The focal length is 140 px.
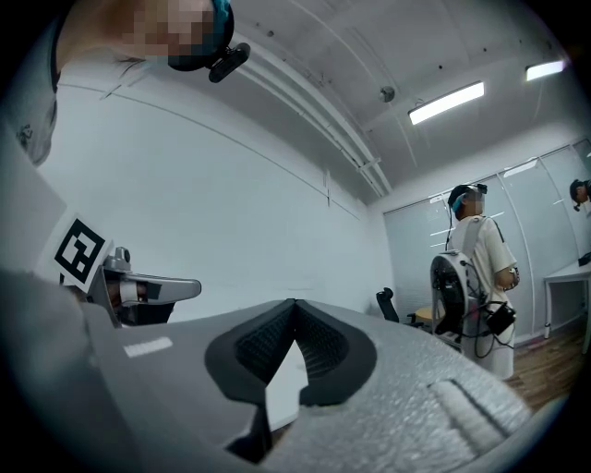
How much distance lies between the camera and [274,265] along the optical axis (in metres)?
0.958

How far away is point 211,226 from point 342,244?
4.414 feet

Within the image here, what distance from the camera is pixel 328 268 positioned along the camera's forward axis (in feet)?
4.351

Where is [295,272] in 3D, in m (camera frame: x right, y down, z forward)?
(0.000, 0.303, 1.064)

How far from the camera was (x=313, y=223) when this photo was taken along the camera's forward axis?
133.8 centimetres

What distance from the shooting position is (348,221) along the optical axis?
184.1cm

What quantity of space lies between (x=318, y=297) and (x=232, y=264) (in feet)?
2.534

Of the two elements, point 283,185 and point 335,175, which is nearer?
point 283,185

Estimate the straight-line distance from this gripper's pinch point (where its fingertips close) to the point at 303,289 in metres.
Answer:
1.039

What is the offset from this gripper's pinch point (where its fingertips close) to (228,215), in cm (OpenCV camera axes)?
(-41.8, -16.9, 72.1)

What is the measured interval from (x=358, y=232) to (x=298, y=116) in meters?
1.993

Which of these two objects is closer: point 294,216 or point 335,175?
point 294,216

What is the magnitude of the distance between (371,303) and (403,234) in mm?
1195

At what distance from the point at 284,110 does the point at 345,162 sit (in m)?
1.445

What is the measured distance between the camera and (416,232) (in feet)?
5.788

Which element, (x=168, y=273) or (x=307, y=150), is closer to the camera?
(x=168, y=273)

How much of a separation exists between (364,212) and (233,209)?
7.272ft

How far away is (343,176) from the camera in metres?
2.157

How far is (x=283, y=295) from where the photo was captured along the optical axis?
94.2cm

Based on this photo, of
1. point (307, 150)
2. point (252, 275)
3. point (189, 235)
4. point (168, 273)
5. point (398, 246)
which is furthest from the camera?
point (398, 246)

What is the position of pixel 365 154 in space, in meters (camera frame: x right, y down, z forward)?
(0.901, -1.033, 1.569)

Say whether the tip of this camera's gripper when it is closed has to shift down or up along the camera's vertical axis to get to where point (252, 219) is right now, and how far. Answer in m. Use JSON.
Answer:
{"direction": "up", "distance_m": 0.154}

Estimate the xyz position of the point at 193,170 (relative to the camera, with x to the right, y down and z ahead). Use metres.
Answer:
(-0.645, -0.401, 0.720)

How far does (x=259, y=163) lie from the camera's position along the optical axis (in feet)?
3.537

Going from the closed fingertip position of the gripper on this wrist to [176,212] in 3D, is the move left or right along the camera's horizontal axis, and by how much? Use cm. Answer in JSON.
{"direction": "left", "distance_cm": 64.6}

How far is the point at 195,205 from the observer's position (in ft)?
2.304

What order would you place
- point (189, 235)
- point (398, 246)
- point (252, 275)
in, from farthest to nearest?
point (398, 246)
point (252, 275)
point (189, 235)
